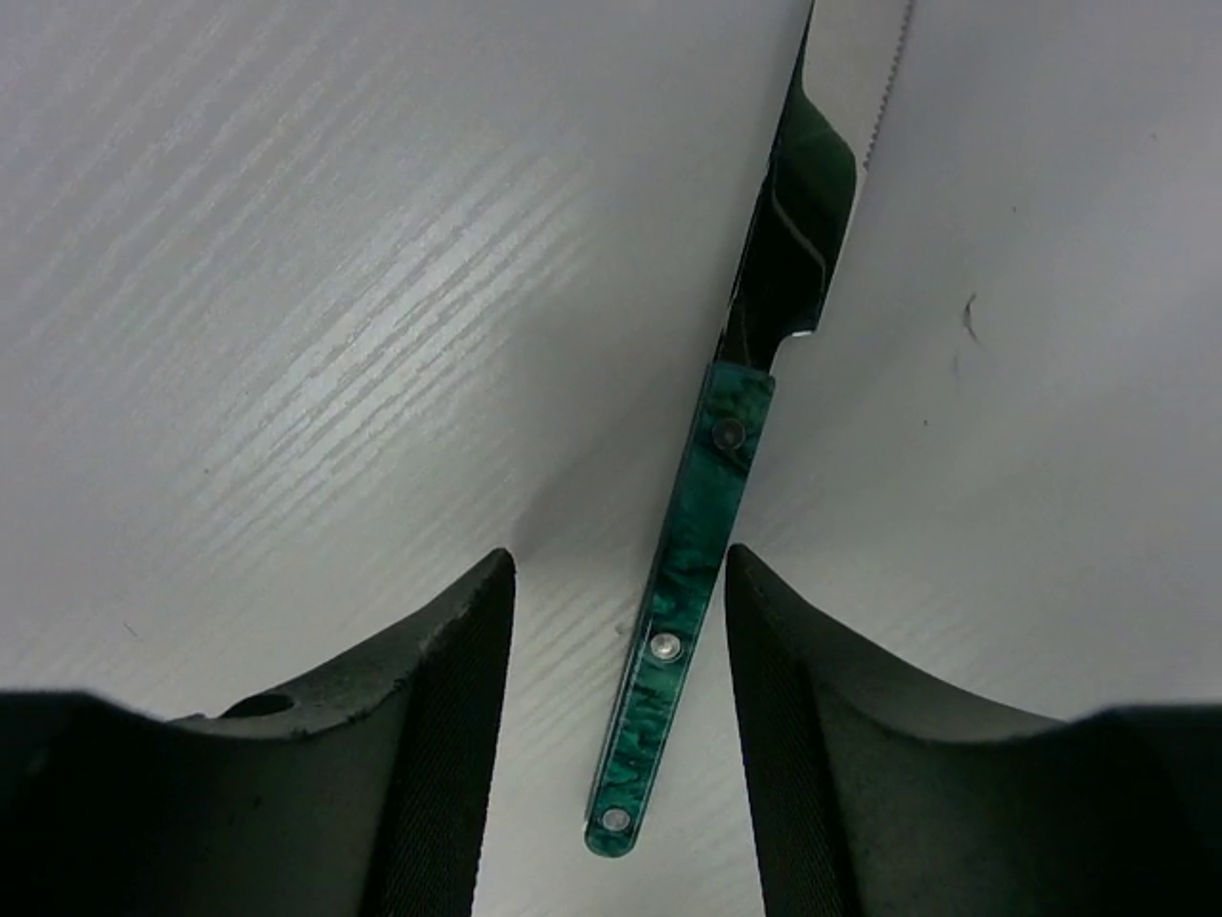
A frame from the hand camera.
Could you tell me how far apart the knife at (816, 161) and the teal handle at (736, 396) really are? Around 4.3 cm, point to point.
Width across the teal handle at (736, 396), please. Just about 1.3 cm.
At what distance from the camera does the teal handle at (736, 396) appear? 14.0 cm.
In this picture, how far from the camera is the blade at (854, 42)? It's roughly 12.2 cm from the lens.
